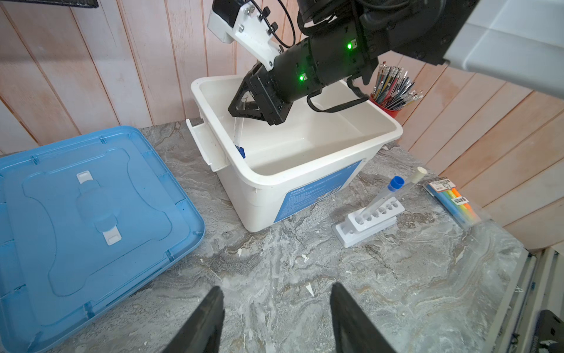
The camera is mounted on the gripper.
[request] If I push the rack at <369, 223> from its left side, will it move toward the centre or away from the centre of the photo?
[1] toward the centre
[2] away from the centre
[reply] 2
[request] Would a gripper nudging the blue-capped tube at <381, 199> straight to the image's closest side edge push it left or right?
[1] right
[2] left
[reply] 1
